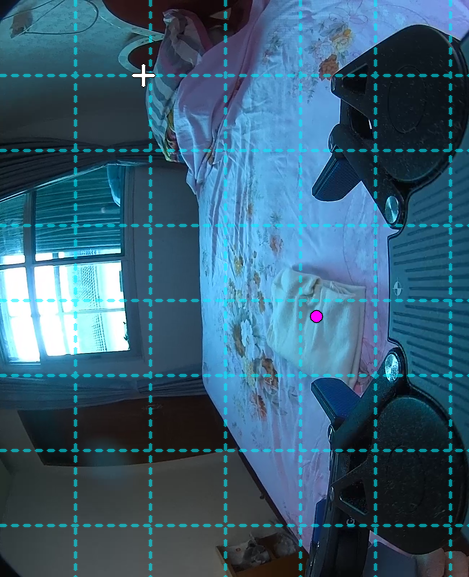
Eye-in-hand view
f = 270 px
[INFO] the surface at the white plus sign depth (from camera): 1.14 m.
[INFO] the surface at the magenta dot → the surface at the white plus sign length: 1.68 m.
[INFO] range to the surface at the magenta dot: 0.47 m.
